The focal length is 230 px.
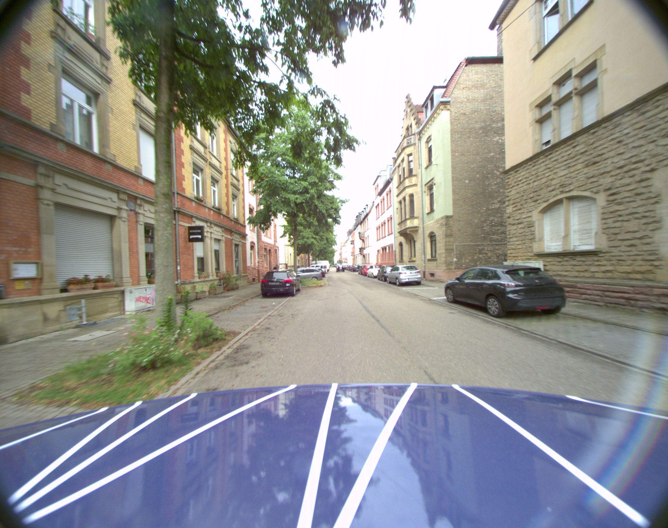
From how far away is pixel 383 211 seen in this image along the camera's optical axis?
3338 cm

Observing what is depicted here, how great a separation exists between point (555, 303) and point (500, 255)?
11683 mm

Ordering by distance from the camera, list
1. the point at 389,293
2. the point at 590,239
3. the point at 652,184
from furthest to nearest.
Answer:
the point at 389,293 → the point at 590,239 → the point at 652,184

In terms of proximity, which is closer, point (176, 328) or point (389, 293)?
point (176, 328)

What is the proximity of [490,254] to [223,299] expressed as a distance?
17096 millimetres

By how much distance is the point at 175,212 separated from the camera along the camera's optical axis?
10641 millimetres

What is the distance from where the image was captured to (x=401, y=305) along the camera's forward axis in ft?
32.5

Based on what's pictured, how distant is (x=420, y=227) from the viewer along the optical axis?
64.4 ft

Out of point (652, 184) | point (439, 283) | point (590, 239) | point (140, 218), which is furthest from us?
point (439, 283)

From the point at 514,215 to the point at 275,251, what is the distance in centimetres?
2477

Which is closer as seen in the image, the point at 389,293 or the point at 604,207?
the point at 604,207

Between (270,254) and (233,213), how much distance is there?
32.6 feet

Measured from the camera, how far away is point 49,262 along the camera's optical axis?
19.4 feet

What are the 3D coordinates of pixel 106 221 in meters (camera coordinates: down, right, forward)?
(-1.47, -7.49, 7.69)

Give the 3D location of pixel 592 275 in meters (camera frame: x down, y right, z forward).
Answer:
(0.27, 7.71, 7.04)

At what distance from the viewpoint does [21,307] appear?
5283 millimetres

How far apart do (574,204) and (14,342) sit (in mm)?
15547

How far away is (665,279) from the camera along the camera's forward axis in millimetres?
5518

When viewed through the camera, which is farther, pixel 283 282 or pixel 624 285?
pixel 283 282

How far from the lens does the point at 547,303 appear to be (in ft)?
19.3

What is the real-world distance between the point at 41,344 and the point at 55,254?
7.79ft

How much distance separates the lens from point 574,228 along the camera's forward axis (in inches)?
302

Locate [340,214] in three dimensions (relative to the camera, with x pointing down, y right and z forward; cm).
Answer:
(-400, 37, 1797)
